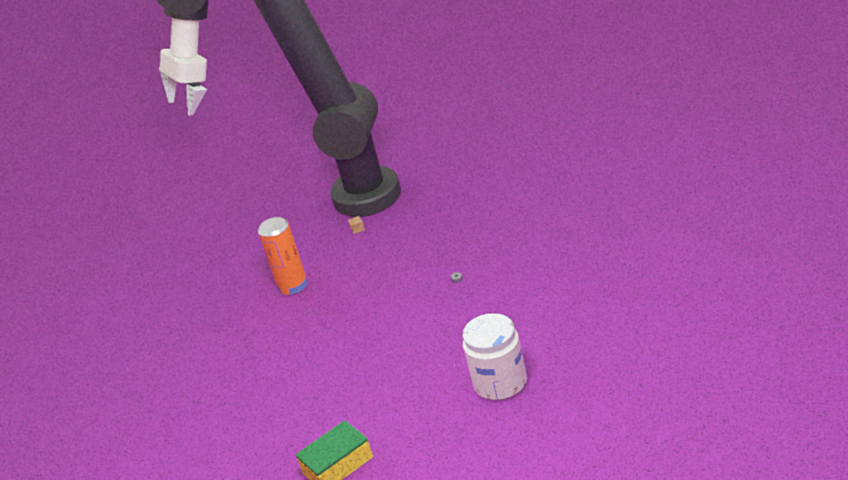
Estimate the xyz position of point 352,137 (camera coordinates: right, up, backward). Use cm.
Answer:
(-12.8, 18.3, -212.3)

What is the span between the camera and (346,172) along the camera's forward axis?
2.19 m

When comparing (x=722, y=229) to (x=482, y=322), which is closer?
(x=482, y=322)

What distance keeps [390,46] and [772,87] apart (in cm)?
92.3

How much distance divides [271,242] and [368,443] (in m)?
0.46

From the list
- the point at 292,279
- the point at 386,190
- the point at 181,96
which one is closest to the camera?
the point at 292,279

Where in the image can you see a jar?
(494,356)

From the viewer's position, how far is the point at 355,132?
211.6 centimetres

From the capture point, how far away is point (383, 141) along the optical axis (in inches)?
95.76

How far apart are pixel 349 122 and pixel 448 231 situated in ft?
0.86

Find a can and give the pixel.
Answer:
(283,256)

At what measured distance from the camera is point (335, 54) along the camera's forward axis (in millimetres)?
2826

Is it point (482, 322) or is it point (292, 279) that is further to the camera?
point (292, 279)

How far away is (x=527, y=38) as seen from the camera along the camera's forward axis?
2.68 meters

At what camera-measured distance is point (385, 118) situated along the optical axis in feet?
8.24

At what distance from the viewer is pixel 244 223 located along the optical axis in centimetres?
228.3

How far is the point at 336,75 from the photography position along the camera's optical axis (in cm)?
209.7

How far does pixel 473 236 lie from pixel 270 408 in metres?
0.49

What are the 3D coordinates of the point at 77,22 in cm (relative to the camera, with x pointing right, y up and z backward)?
(-98.2, 61.7, -336.3)
